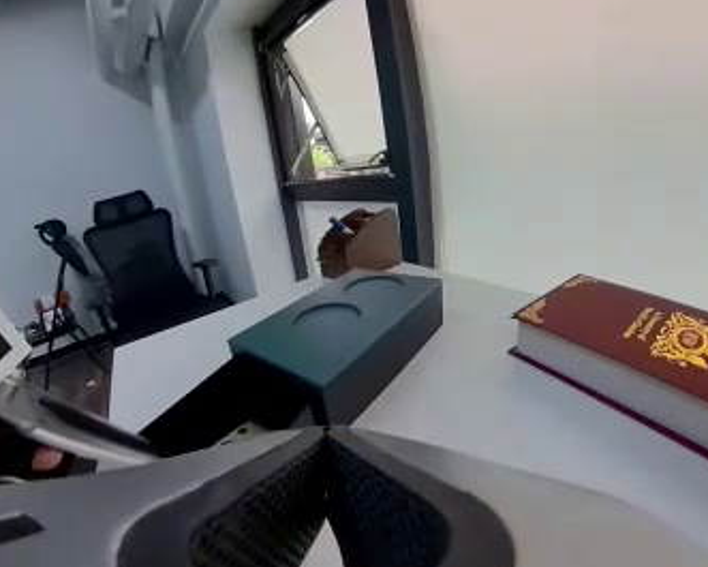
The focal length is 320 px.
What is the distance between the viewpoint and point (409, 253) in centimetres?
105.2

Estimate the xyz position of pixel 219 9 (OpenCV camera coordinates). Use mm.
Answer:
(-571, -1204, 1079)

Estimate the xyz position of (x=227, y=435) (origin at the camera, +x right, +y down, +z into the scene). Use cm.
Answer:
(-11.7, 14.5, 27.7)

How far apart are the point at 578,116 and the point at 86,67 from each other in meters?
2.863

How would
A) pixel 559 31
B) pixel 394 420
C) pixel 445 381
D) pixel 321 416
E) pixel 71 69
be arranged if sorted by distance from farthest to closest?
1. pixel 71 69
2. pixel 559 31
3. pixel 445 381
4. pixel 394 420
5. pixel 321 416

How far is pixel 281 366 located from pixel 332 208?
1264mm

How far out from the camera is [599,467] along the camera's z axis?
205 millimetres

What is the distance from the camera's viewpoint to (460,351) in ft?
1.254

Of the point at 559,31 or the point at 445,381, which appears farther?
the point at 559,31

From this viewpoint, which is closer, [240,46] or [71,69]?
[240,46]

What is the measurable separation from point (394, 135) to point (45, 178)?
2381 mm

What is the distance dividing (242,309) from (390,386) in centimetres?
36.4

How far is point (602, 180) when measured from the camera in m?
0.610

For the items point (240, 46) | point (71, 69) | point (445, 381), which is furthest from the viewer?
point (71, 69)

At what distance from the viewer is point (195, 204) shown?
2036mm

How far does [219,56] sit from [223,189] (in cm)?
70.0

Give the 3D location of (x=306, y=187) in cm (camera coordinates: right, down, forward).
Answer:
(-22.6, -46.9, 151.9)

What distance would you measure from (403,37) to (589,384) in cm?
96.8

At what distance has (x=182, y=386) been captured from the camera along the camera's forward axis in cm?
38.1

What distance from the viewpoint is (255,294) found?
1.764 metres

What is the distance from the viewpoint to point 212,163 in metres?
1.716

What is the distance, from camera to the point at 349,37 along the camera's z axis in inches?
42.46
